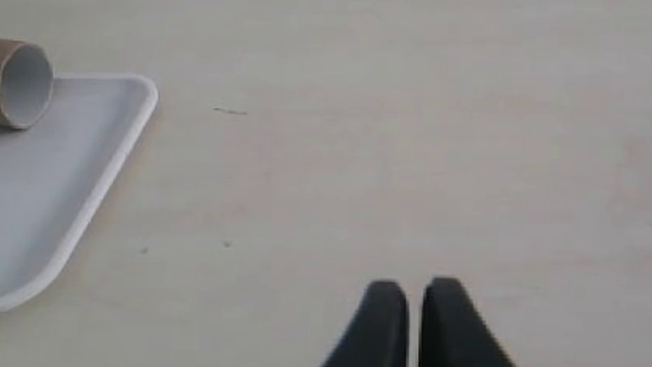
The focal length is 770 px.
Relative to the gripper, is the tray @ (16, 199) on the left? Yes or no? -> Yes.
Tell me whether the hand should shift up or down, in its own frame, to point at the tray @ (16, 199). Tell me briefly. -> You'd move down.
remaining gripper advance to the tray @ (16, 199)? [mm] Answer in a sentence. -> Projected onto the approach axis, the distance from the fingertips to the tray @ (16, 199) comes to 276 millimetres.
